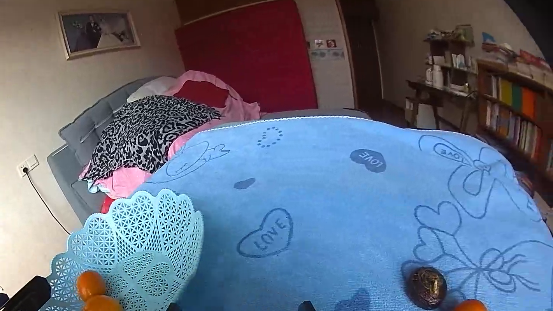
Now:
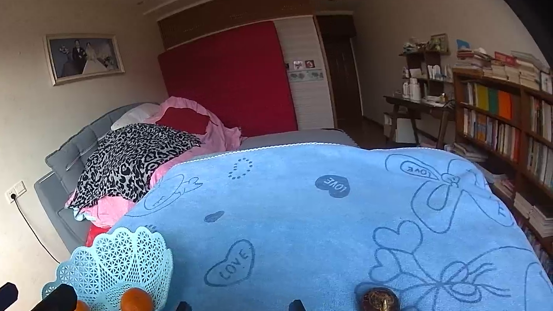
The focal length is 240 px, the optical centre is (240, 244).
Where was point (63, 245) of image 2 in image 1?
[76, 217]
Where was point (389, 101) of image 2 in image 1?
[411, 86]
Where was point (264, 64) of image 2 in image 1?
[284, 41]
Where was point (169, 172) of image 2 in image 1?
[192, 139]
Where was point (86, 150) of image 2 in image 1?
[101, 123]
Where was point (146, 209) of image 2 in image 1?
[168, 175]
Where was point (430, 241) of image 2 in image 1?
[468, 225]
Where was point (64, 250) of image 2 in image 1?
[76, 221]
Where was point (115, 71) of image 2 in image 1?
[130, 44]
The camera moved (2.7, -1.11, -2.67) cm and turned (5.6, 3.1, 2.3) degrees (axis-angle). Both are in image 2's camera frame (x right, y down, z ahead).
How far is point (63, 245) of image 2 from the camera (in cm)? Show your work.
In image 1: (76, 217)
Lens distortion: too large to triangulate
Depth by eye ~ 152.1 cm
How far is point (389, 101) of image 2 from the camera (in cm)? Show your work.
In image 1: (411, 86)
Lens distortion: too large to triangulate
Depth by eye ~ 206.5 cm
